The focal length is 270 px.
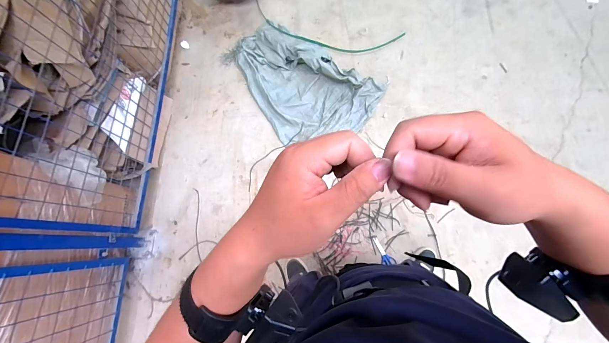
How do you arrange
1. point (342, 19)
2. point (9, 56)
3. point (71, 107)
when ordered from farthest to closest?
point (342, 19), point (71, 107), point (9, 56)

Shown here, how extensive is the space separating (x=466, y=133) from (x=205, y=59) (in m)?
1.795

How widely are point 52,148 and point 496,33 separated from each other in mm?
2352

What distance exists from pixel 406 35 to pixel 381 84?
35.8 centimetres

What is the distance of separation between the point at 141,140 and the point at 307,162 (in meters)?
1.447

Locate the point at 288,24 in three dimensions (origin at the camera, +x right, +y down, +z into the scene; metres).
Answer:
(-0.101, -0.921, 1.683)

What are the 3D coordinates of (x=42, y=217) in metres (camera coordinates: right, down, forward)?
(-0.938, 0.163, 0.963)

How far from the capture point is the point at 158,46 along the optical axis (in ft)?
4.913

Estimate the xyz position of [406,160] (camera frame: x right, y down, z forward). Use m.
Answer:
(0.064, -0.007, 0.169)

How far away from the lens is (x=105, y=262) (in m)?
1.143

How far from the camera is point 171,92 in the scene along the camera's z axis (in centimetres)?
161.2

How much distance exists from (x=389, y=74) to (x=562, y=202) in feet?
5.079

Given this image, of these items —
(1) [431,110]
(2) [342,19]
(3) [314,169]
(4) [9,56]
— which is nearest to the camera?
(3) [314,169]

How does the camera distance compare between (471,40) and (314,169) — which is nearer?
(314,169)

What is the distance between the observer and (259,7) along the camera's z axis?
1748 mm

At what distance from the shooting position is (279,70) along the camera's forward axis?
5.245 feet

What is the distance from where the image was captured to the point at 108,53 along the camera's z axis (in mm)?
1160

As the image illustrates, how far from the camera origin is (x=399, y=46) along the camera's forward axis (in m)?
1.598

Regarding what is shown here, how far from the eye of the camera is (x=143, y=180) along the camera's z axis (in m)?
1.366

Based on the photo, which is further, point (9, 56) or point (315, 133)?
point (315, 133)

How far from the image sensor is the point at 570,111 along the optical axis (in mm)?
1477

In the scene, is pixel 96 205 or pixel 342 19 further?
pixel 342 19

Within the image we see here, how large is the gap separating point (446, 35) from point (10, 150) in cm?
209.8
